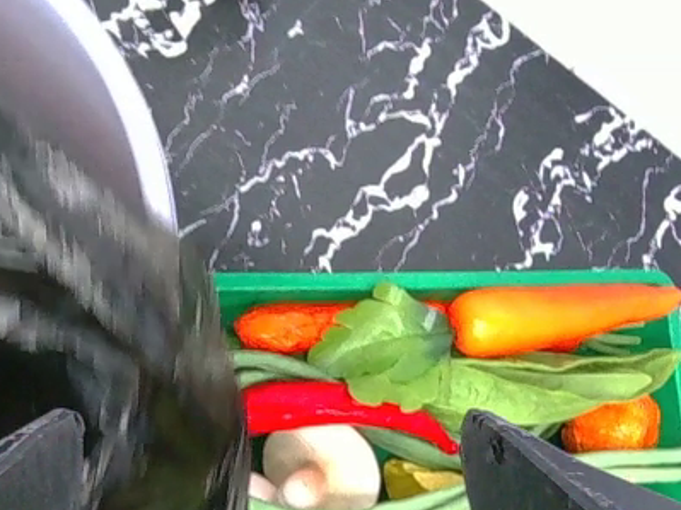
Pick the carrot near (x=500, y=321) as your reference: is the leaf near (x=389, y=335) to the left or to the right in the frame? Left.
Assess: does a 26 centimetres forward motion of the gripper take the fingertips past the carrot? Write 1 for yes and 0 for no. 1
